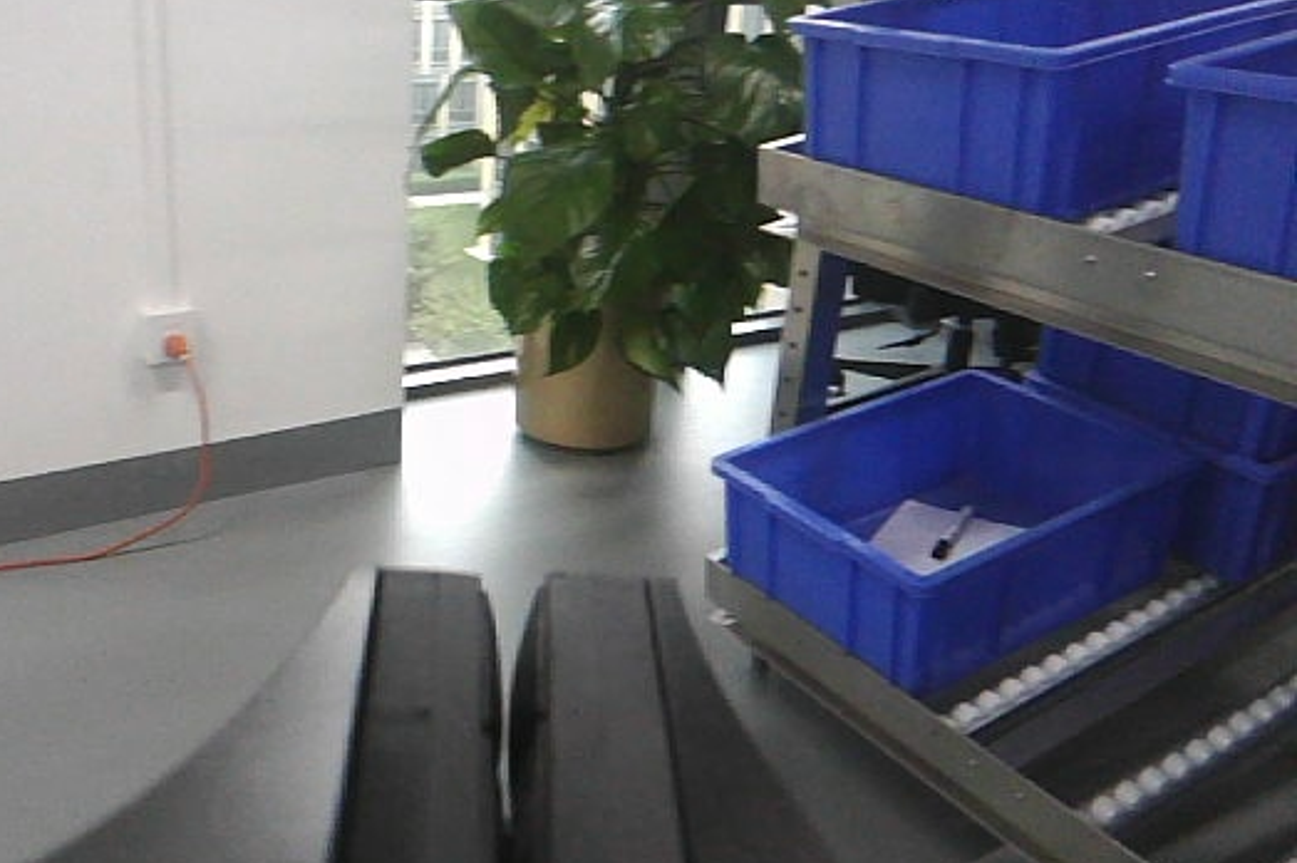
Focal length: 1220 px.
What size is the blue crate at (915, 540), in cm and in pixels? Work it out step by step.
Physical size: about 54.4 cm
Edges: (769, 593), (1173, 449)
Apparent size = sqrt((1173 - 769)^2 + (593 - 449)^2) = 429 px
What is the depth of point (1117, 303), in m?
1.122
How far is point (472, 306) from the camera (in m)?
2.508
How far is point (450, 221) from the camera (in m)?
2.431
